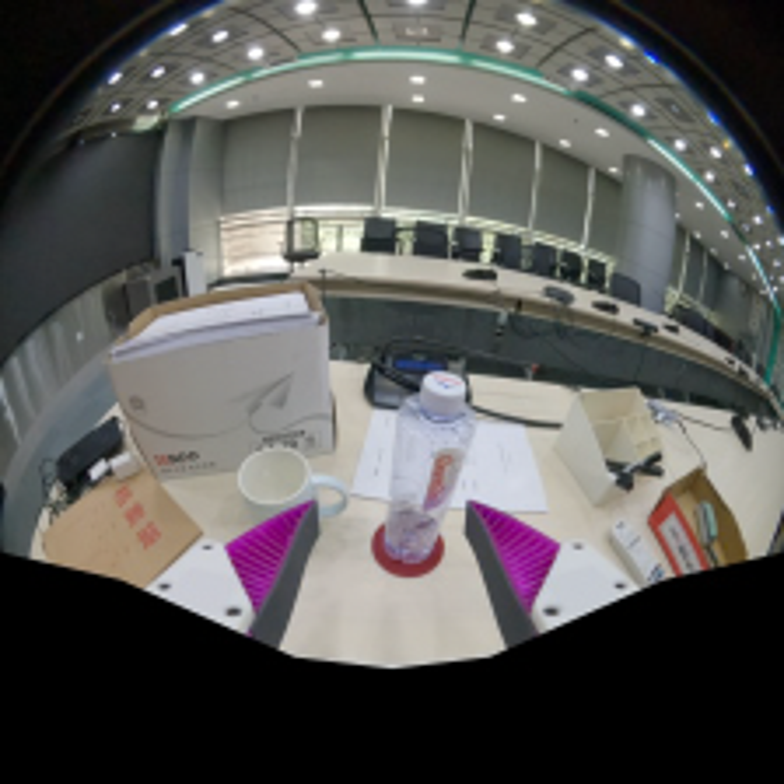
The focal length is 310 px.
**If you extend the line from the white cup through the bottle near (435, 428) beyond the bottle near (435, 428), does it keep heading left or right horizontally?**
right

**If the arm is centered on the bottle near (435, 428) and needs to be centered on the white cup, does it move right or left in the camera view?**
left

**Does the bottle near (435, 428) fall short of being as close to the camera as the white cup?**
no

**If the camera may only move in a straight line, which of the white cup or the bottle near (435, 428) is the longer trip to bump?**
the white cup

